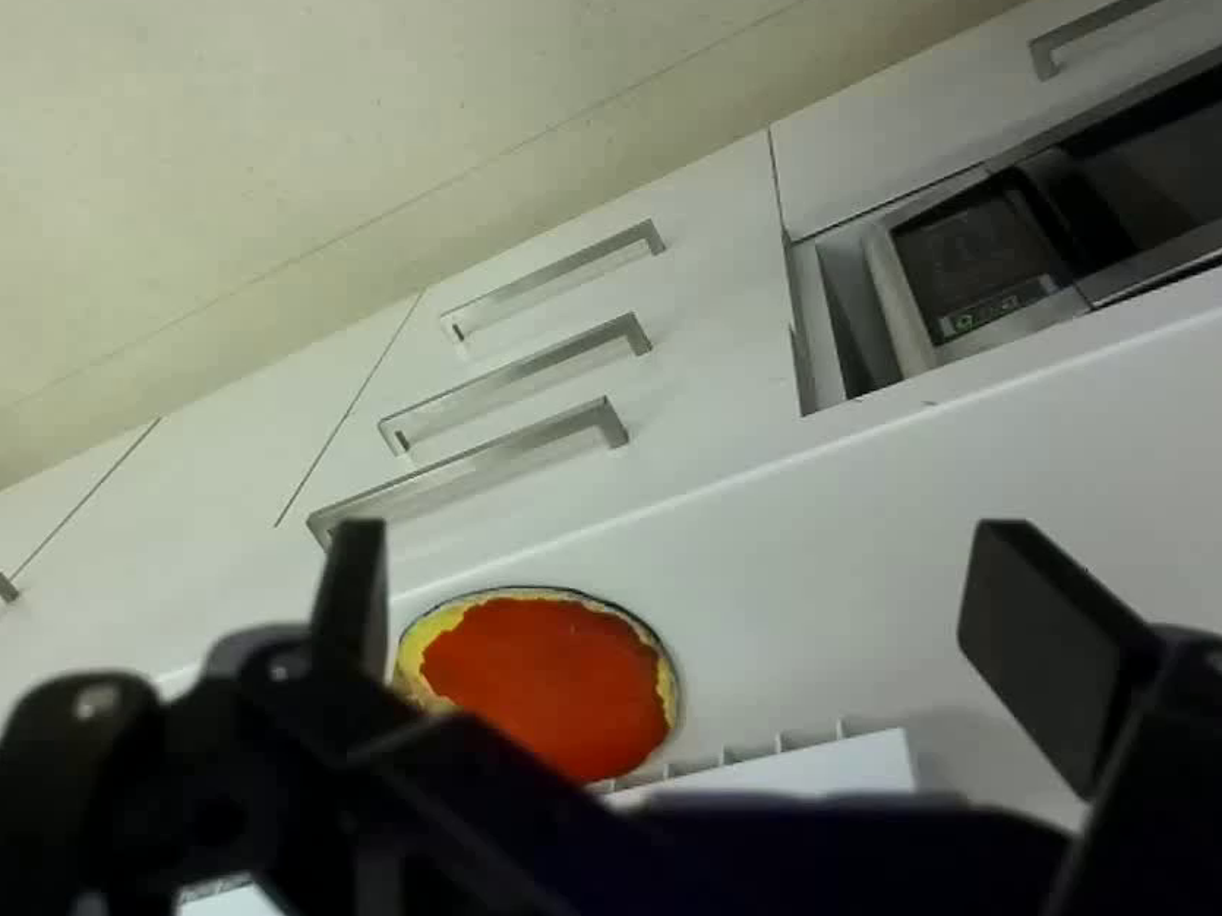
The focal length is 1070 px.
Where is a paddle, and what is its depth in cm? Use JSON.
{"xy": [546, 684], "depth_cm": 64.1}
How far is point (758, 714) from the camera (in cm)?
63.1
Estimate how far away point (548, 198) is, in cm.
143.1
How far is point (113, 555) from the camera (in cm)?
109.7
